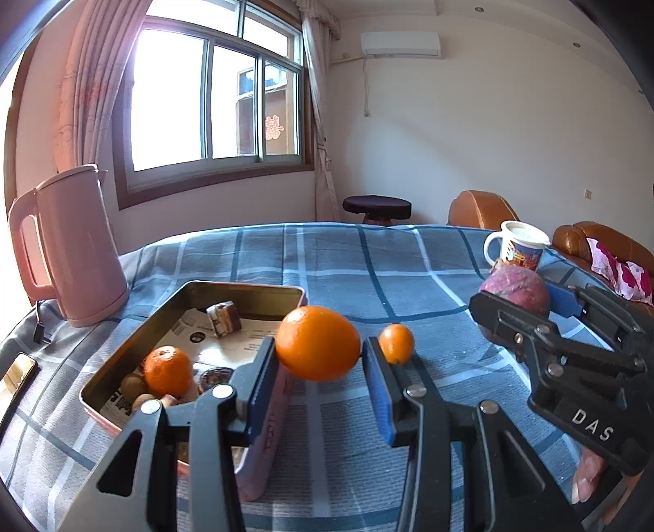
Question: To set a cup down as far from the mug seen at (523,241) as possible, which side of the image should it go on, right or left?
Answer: Left.

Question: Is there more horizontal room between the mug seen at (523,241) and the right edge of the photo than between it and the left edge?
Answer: No.

